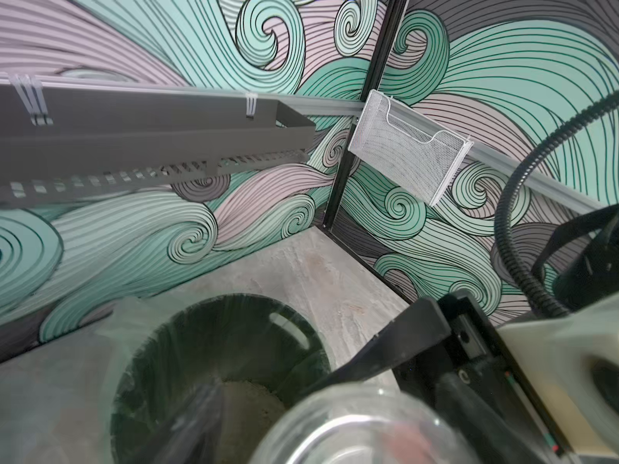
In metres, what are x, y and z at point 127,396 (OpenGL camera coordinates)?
(-0.158, -0.134, -0.236)

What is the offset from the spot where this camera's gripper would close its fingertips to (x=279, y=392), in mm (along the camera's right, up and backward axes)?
(-53, -187, -319)

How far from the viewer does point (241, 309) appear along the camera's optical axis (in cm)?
34.0

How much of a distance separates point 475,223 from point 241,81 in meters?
0.61

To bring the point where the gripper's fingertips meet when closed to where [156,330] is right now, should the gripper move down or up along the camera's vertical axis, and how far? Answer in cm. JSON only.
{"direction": "down", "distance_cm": 4.2}

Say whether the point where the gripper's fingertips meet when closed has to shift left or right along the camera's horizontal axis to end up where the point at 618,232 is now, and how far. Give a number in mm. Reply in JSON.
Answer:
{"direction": "right", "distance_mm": 162}

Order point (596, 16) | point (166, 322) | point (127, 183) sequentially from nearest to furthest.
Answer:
point (166, 322) < point (127, 183) < point (596, 16)

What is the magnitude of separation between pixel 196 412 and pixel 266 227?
2.285ft

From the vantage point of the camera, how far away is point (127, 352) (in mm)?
255

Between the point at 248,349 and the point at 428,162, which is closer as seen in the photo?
the point at 248,349

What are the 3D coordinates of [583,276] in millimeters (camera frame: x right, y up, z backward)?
(164, -25, -143)

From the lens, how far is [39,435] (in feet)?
1.27

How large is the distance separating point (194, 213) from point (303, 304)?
0.32 m

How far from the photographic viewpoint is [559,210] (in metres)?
0.51

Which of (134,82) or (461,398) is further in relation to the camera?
(134,82)

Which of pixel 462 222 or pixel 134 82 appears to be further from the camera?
pixel 462 222

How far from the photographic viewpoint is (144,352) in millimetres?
263

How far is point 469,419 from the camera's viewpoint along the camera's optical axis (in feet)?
0.21

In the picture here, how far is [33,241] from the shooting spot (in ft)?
1.38

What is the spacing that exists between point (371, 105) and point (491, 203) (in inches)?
14.54

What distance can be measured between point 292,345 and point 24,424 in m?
0.40

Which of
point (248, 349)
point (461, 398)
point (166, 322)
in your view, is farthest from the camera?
point (248, 349)

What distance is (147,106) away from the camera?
38.6 cm

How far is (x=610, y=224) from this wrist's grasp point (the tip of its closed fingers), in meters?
0.17

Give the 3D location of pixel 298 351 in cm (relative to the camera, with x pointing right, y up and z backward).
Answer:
(-1.3, -14.5, -33.5)

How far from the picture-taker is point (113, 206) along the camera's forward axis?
1.541 feet

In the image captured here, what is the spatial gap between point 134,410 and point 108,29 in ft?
1.34
